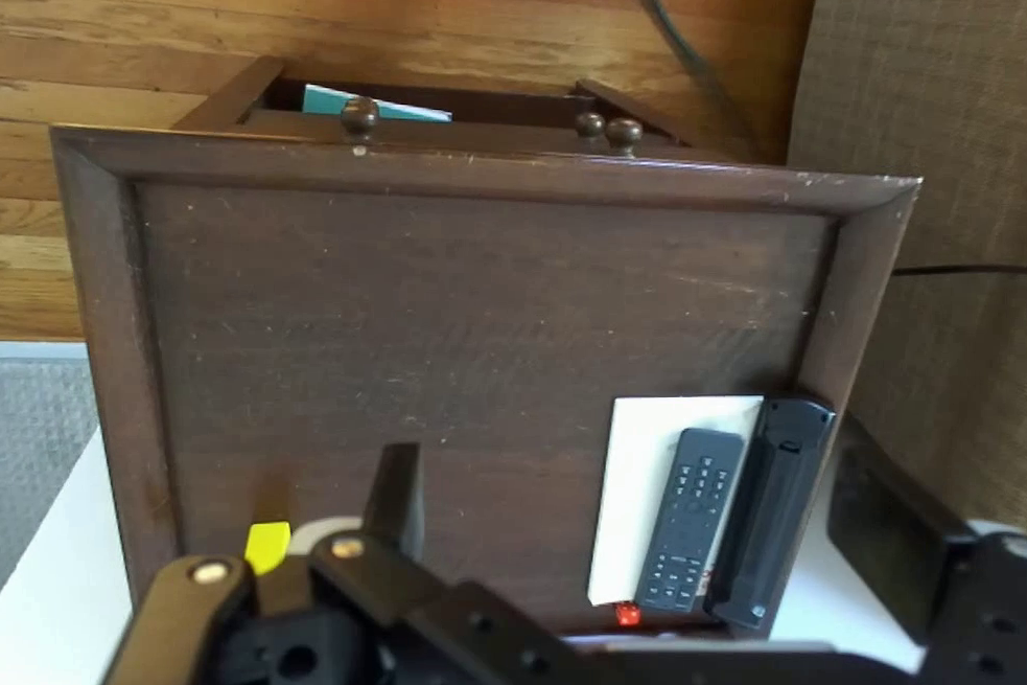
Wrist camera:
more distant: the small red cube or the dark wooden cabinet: the small red cube
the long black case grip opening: 0.049 m
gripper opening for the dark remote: 0.049 m
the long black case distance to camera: 0.538 m
